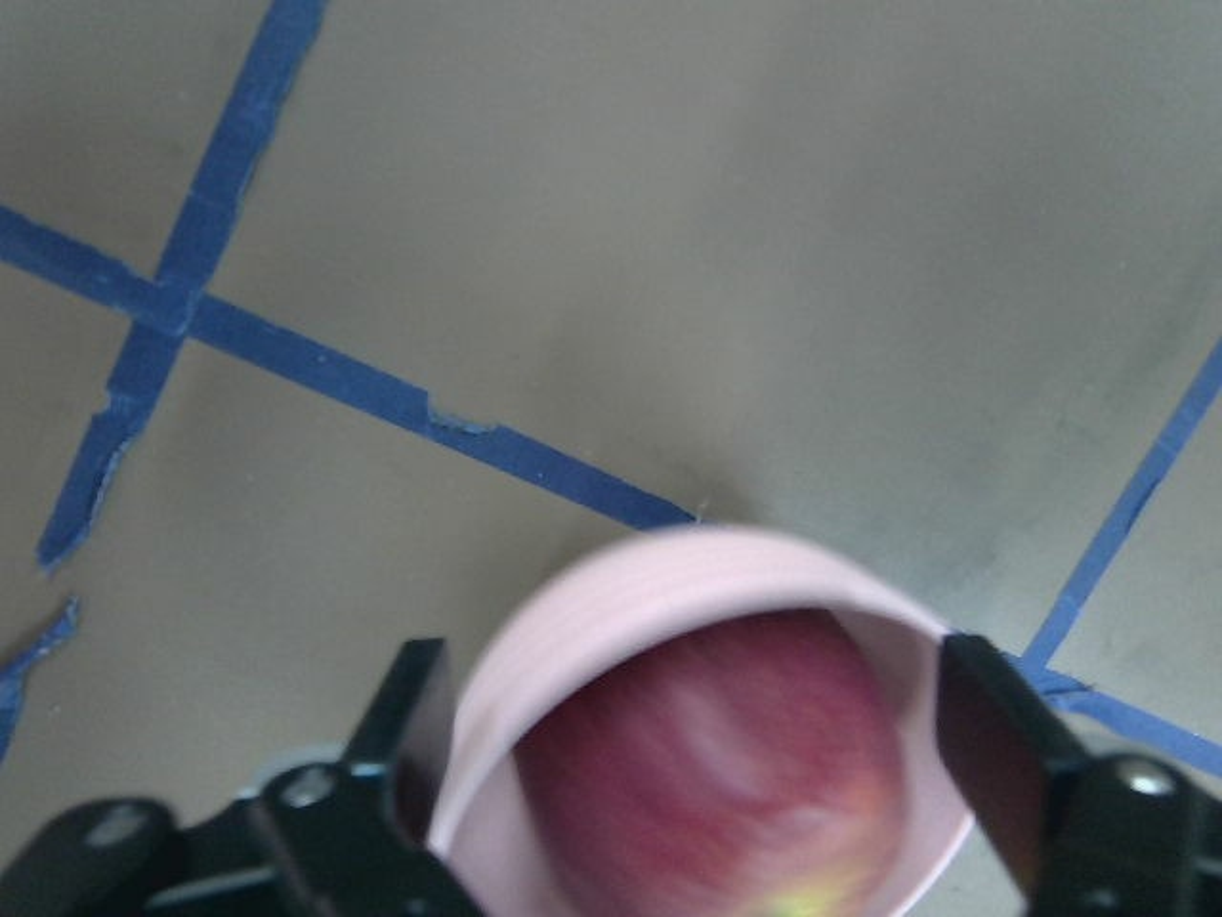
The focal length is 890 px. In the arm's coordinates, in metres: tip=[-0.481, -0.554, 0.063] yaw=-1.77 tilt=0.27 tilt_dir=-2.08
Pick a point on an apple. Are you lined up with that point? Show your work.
Apple: pixel (718, 778)
Where the gripper would land: (665, 630)
Offset right in the picture ≈ 0.006 m
Offset up in the picture ≈ -0.024 m
Picture right, in the arm's axes = (cos(yaw), sin(yaw)) = (cos(-1.77), sin(-1.77)) = (-0.198, -0.980)
Picture up, in the arm's axes = (-sin(yaw), cos(yaw)) = (0.980, -0.198)
Move = offset right × picture right + offset up × picture up = 0.006 × (-0.198, -0.980) + (-0.024) × (0.980, -0.198) = (-0.025, -0.001) m
Goal = tip + move = (-0.481, -0.554) + (-0.025, -0.001) = (-0.506, -0.555) m
Distance to move = √((-0.025)² + (-0.001)²) = 0.025 m
Lined up (within 0.02 m)? 0.025 ≥ 0.02, so no
